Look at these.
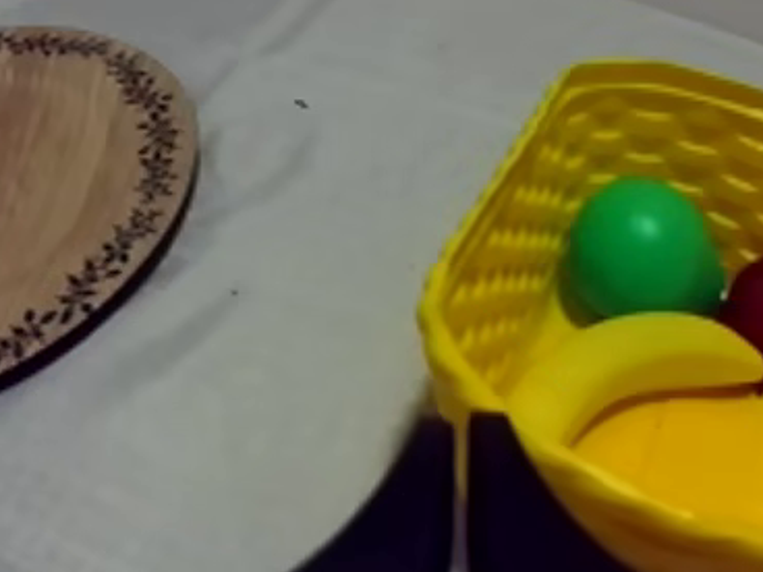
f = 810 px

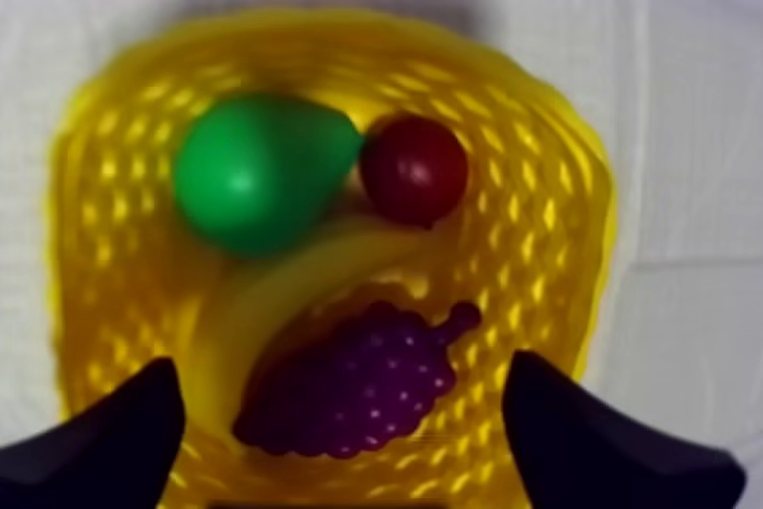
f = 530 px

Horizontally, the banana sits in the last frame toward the left.
